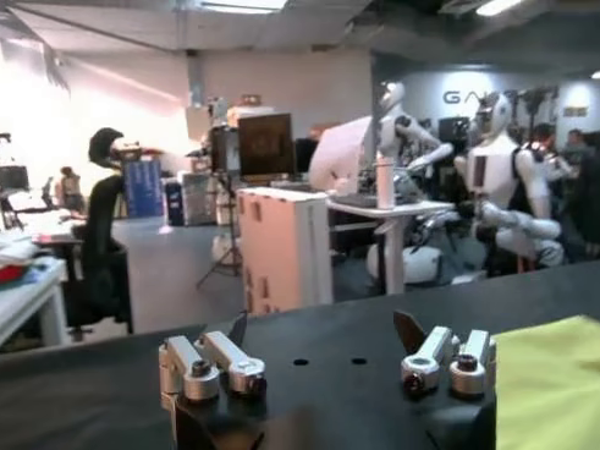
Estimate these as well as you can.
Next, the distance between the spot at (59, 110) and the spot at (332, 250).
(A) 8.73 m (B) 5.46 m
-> B
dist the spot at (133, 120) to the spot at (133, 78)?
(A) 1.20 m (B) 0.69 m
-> B
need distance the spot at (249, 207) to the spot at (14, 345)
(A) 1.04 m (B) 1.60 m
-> A
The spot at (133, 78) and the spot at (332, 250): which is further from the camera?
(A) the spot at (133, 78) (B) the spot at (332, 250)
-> A
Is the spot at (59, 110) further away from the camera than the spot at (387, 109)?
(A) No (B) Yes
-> B
